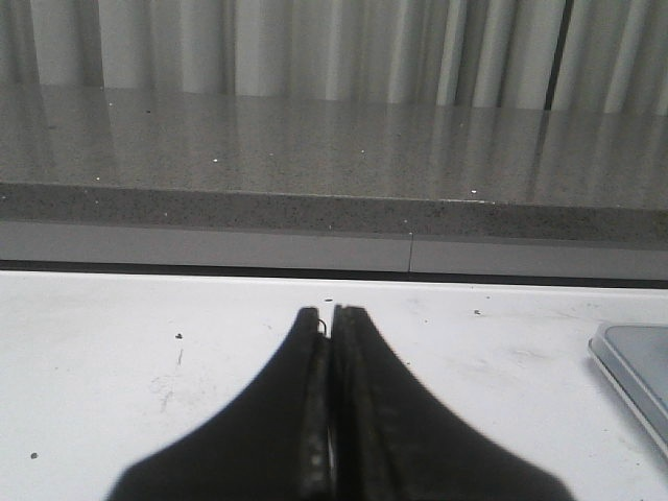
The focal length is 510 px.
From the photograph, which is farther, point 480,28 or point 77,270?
point 480,28

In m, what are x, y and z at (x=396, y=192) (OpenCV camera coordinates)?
(0.064, -0.036, 0.535)

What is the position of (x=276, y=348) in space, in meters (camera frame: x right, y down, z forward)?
(-0.050, 0.102, 0.434)

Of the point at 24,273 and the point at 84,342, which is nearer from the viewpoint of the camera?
the point at 84,342

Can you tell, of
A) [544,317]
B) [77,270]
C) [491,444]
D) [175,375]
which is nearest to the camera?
[491,444]

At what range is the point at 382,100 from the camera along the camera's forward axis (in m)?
1.128

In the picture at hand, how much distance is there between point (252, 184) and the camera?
537 mm

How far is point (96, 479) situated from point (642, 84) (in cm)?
125.5

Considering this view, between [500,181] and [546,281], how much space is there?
0.123 meters

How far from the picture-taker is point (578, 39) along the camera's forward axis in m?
1.077

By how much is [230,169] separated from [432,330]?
28.5 cm

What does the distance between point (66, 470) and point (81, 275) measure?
0.871ft

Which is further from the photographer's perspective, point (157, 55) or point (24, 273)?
point (157, 55)

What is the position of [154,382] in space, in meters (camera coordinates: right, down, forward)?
(-0.135, 0.116, 0.387)

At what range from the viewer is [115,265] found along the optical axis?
1.799 feet

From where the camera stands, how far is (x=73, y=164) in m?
0.568

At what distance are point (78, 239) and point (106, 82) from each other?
62.5 centimetres

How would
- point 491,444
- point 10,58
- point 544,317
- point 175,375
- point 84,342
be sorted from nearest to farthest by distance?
point 491,444, point 175,375, point 84,342, point 544,317, point 10,58

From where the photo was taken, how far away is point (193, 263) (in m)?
0.552

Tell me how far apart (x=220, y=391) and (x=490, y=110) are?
0.899 meters

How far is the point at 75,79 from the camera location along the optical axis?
41.69 inches

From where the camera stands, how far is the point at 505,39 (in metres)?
1.091

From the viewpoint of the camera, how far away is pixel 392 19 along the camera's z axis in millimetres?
1048
